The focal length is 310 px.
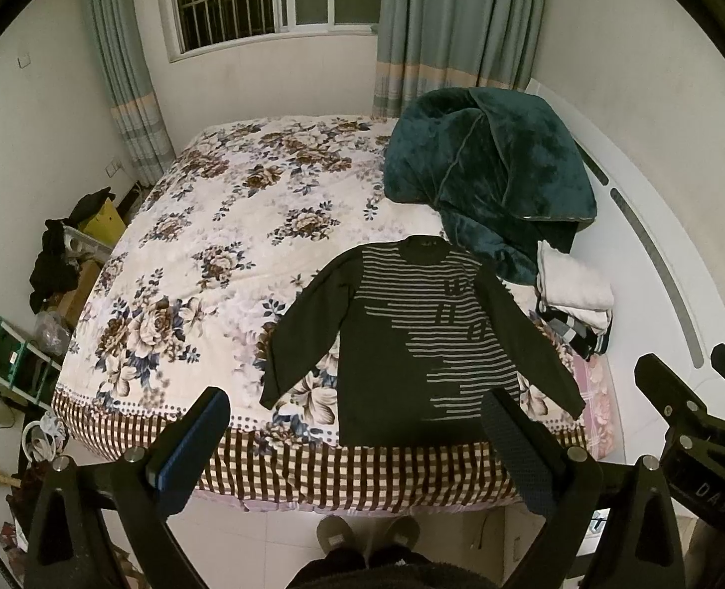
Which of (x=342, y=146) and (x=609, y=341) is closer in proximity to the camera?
(x=609, y=341)

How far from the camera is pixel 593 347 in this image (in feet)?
2.04

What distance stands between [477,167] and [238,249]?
69.3 cm

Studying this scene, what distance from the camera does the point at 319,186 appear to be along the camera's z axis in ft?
2.94

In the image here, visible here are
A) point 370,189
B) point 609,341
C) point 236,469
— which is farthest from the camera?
point 370,189

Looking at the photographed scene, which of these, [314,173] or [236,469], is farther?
[314,173]

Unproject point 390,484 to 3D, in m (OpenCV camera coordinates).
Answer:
(0.052, 0.330, 0.456)

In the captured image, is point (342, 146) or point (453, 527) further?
point (342, 146)

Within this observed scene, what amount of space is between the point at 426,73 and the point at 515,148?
2.373 feet

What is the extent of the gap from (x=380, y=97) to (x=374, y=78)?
10.9cm

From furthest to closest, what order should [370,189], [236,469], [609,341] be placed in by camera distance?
[370,189]
[609,341]
[236,469]

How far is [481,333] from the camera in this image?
632mm

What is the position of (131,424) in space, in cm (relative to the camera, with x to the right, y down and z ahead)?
(-47.9, 26.9, 45.6)

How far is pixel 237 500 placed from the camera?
0.44m

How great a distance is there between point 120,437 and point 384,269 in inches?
28.48

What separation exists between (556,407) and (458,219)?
54.4 cm

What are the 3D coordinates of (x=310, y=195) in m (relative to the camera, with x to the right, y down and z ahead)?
(-0.155, -0.298, 0.871)

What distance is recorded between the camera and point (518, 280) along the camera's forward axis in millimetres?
726

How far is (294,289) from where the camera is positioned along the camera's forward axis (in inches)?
26.73

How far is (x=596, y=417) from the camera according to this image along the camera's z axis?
528 millimetres

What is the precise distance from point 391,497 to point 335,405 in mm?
203

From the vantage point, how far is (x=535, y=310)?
2.238ft

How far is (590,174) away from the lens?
2.341ft
